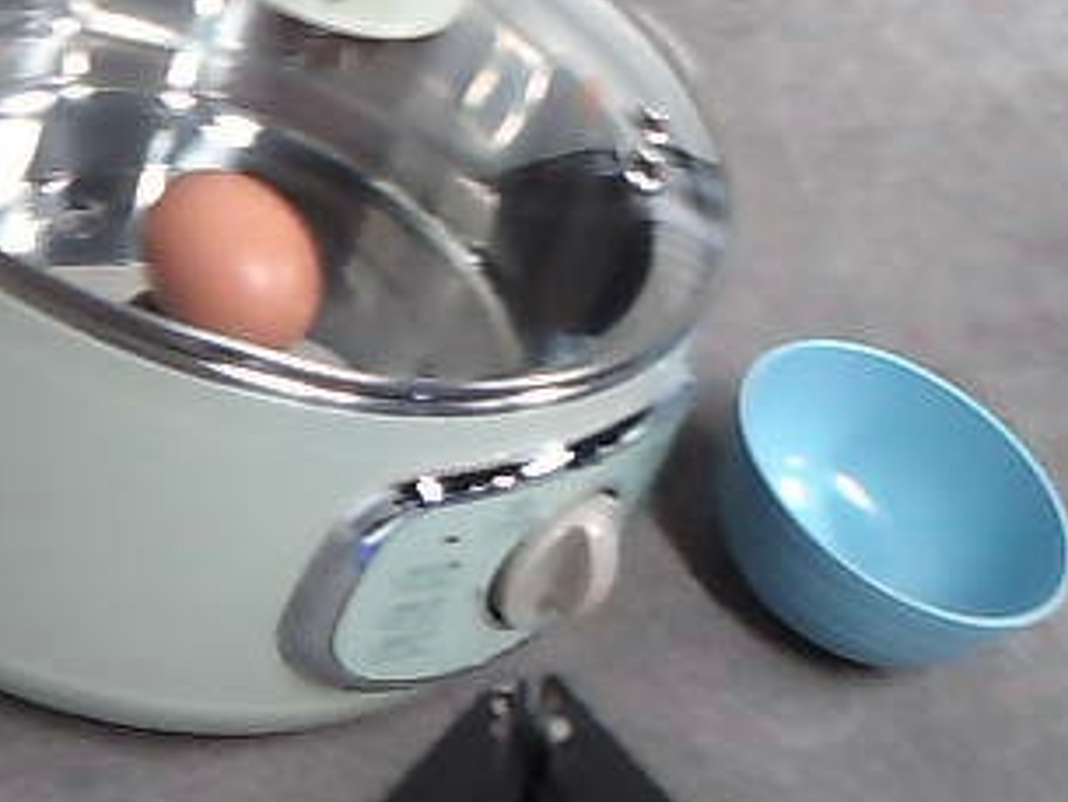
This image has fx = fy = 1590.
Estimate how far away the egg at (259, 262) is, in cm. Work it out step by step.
True span ≈ 4.8 cm
Endpoints: (146, 234), (323, 278)
Span in pixels = √((323 - 146)² + (278 - 234)²) = 182 px
Distance from the camera = focal length · true span / span in pixels = 1590 · 4.8 / 182 = 41.9 cm
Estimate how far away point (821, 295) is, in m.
0.662
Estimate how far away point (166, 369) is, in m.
0.300
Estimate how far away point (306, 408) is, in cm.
30.7
